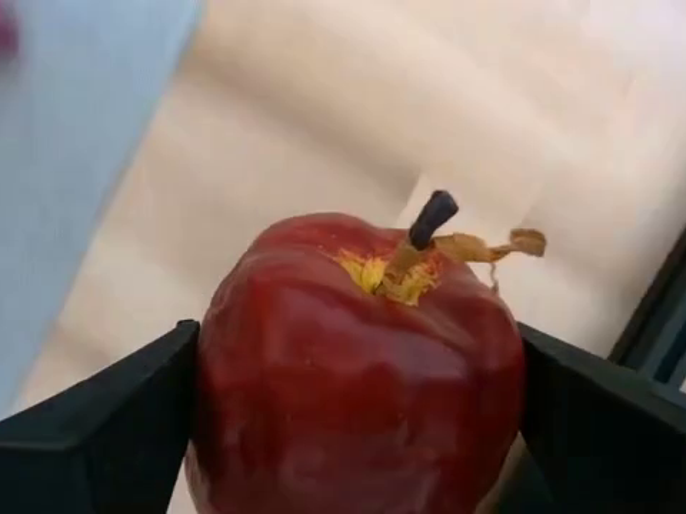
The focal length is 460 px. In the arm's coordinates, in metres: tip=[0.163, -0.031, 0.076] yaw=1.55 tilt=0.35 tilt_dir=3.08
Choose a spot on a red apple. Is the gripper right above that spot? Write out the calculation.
Red apple: pixel (358, 373)
Spot straight below the gripper: (358, 337)
Error right in the picture: about -0.004 m
Error up in the picture: about 0.001 m
Picture right, in the arm's axes = (cos(yaw), sin(yaw)) = (cos(1.55), sin(1.55)) = (0.021, 1.000)
Picture up, in the arm's axes = (-sin(yaw), cos(yaw)) = (-1.000, 0.021)
Move = error right * picture right + error up * picture up = -0.004 * (0.021, 1.000) + 0.001 * (-1.000, 0.021) = (-0.001, -0.004) m
New position = tip + move = (0.163, -0.031) + (-0.001, -0.004) = (0.162, -0.035) m
Distance to move = sqrt((-0.001)^2 + (-0.004)^2) = 0.004 m
Lined up (within 0.02 m)? 0.004 < 0.02, so yes
